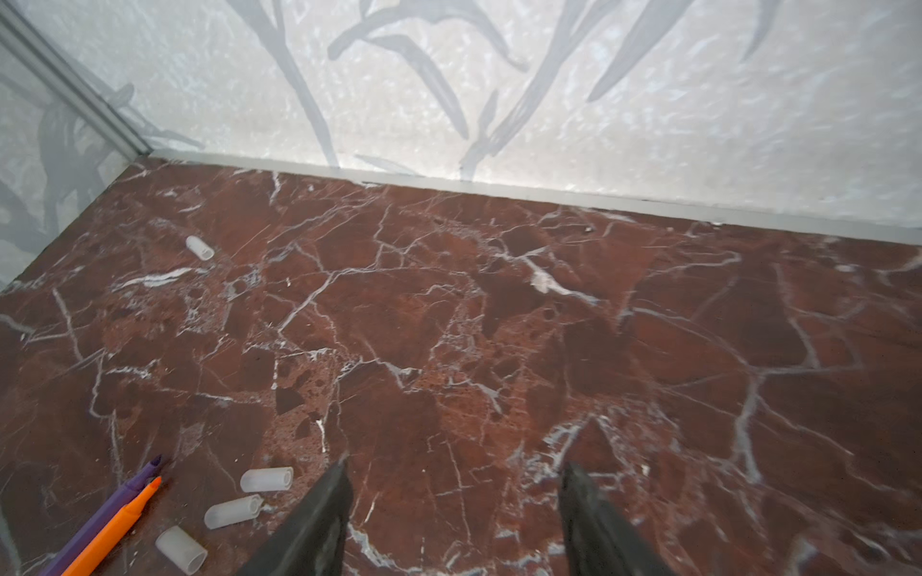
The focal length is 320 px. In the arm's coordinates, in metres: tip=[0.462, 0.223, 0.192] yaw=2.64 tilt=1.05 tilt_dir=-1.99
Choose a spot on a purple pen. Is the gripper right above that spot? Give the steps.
Purple pen: at (132, 486)
Going straight down, the gripper lands at: (482, 500)
Error right in the picture ~ -0.291 m
Error up in the picture ~ 0.014 m
Picture right, in the arm's axes = (cos(yaw), sin(yaw)) = (cos(2.64), sin(2.64)) = (-0.877, 0.481)
Picture up, in the arm's axes = (-sin(yaw), cos(yaw)) = (-0.481, -0.877)
Move = error right * picture right + error up * picture up = -0.291 * (-0.877, 0.481) + 0.014 * (-0.481, -0.877) = (0.248, -0.152) m
New position = tip + move = (0.462, 0.223) + (0.248, -0.152) = (0.710, 0.071) m
Length of the move = sqrt(0.248**2 + (-0.152)**2) = 0.291 m
Lined up (within 0.02 m)? 0.291 >= 0.02, so no
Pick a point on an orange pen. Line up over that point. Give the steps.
Orange pen: at (126, 517)
Going straight down, the gripper lands at: (482, 500)
Error right in the picture ~ -0.286 m
Error up in the picture ~ -0.006 m
Picture right, in the arm's axes = (cos(yaw), sin(yaw)) = (cos(2.64), sin(2.64)) = (-0.877, 0.481)
Picture up, in the arm's axes = (-sin(yaw), cos(yaw)) = (-0.481, -0.877)
Move = error right * picture right + error up * picture up = -0.286 * (-0.877, 0.481) + (-0.006) * (-0.481, -0.877) = (0.254, -0.132) m
New position = tip + move = (0.462, 0.223) + (0.254, -0.132) = (0.716, 0.091) m
Length of the move = sqrt(0.254**2 + (-0.132)**2) = 0.286 m
Already lined up (within 0.02 m)? 0.286 >= 0.02, so no
